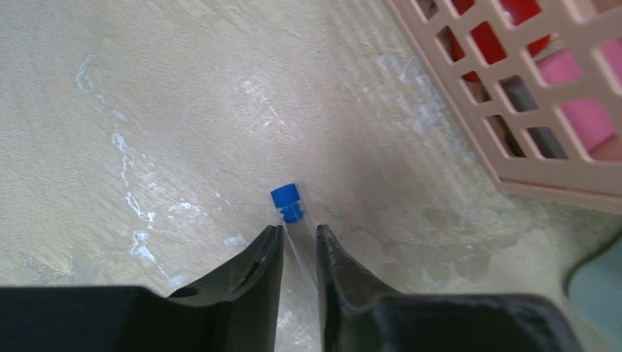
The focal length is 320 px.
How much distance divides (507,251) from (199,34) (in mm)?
190

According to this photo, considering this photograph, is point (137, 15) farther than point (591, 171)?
Yes

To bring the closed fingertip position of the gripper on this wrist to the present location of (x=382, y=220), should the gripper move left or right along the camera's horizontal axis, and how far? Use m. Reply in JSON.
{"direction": "right", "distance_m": 0.042}

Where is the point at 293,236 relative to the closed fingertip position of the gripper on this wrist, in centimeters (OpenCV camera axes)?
(-0.3, 0.4, 1.2)

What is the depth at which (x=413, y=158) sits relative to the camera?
158mm

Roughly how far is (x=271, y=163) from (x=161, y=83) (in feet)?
0.22

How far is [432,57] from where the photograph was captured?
0.470ft

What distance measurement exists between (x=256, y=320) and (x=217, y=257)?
93 millimetres

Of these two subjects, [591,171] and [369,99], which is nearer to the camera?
[591,171]

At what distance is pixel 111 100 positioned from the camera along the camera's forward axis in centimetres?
15.2

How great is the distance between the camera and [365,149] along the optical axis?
15.7cm

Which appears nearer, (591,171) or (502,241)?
(591,171)

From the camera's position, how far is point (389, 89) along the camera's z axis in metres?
0.15

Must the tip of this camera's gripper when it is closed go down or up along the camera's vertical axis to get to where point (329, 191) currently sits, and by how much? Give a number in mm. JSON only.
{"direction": "up", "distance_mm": 19}

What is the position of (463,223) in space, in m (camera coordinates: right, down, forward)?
(0.076, 0.023, 0.162)

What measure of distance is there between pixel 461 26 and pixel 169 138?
137 mm

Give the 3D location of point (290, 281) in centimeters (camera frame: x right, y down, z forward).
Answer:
(-1.3, 5.3, 16.2)

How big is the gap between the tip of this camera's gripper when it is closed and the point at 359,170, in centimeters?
4.3

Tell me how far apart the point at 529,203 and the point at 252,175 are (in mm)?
143

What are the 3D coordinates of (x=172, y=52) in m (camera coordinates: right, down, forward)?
(-0.069, -0.061, 0.151)

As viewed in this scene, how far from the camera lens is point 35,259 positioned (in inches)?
6.23

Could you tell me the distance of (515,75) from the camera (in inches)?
4.22

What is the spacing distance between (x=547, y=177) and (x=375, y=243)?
0.259ft

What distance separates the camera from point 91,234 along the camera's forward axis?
0.517ft

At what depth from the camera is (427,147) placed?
0.518 ft
